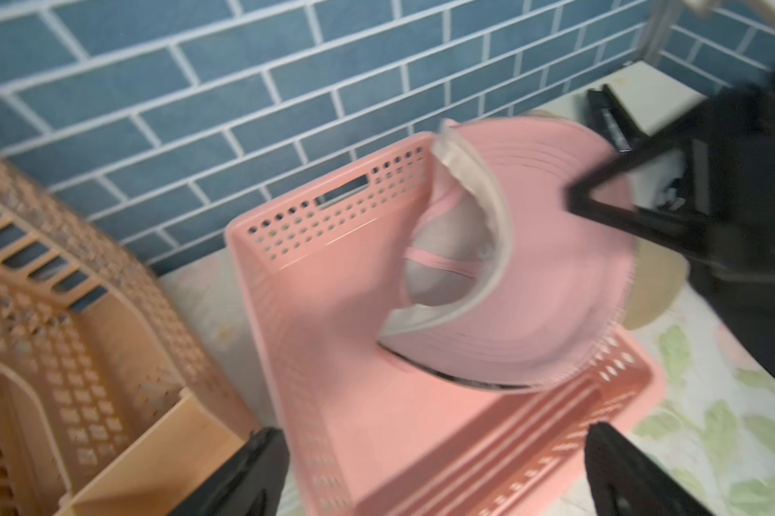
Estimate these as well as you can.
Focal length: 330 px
Does aligning the hand with the pink baseball cap seen at (519, 274) involve moving right? -> yes
Does aligning the hand with the pink basket seen at (404, 443) involve moving right? -> no
What vertical offset, in the gripper frame, lies between the pink basket seen at (404, 443) and the gripper's approach axis? Roughly is fine. -> down by 8 inches
Report the distance the pink basket seen at (404, 443) lies ahead of the fingertips along the gripper's heading. Roughly is fine. -> 5 inches
